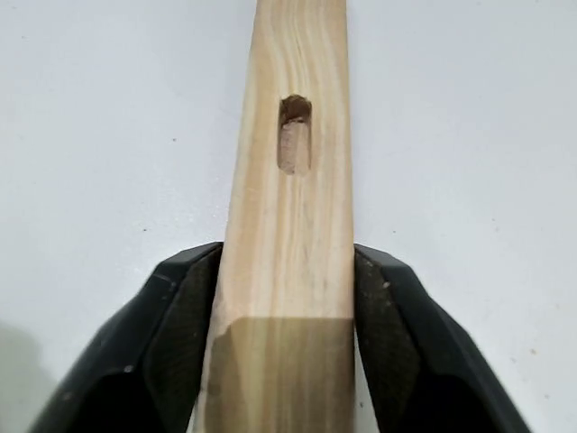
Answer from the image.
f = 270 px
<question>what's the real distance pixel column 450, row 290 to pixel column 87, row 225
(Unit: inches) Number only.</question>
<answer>5.2</answer>
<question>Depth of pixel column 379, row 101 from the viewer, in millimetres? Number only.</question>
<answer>127</answer>
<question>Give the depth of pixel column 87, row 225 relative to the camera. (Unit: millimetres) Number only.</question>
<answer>100</answer>
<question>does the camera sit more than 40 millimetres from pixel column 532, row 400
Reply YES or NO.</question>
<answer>YES</answer>
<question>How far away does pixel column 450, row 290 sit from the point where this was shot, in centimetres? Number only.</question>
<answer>9.8</answer>
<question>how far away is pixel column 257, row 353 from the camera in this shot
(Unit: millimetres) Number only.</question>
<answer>74</answer>
